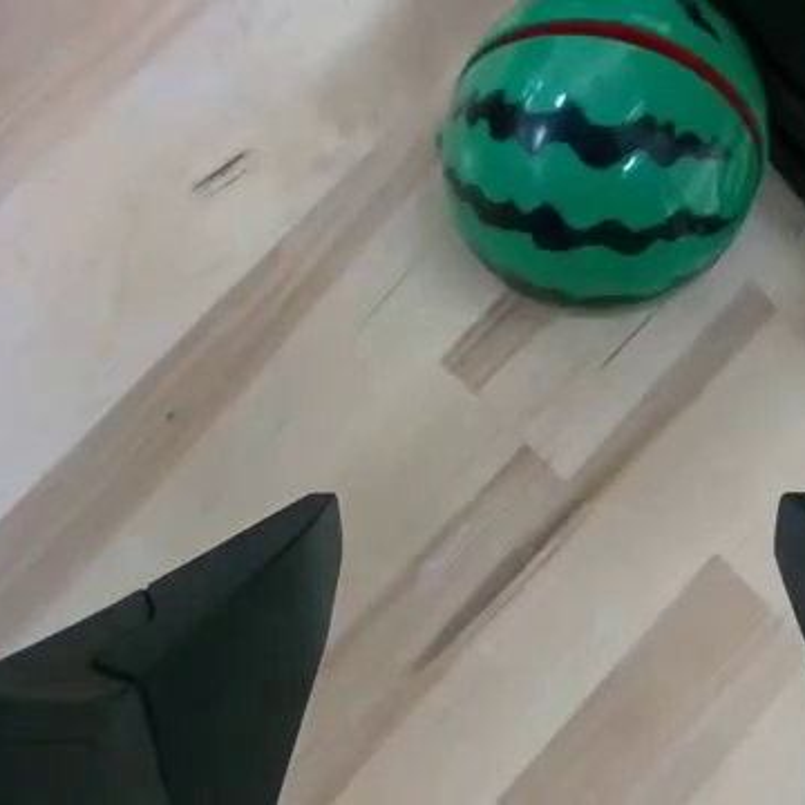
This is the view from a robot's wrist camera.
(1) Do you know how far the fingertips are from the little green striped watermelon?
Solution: 59 mm.
